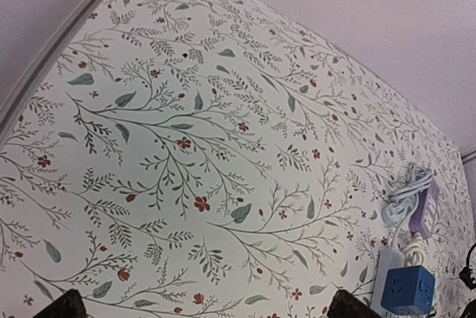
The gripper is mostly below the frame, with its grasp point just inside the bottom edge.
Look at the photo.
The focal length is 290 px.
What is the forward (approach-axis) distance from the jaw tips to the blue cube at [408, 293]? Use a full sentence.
For the fingertips to be even with the blue cube at [408, 293], the arm must advance 13.2 cm.
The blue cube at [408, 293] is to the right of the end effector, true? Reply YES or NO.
YES
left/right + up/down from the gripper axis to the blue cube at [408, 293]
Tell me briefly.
Move the gripper 27.1 cm right and 19.7 cm down.
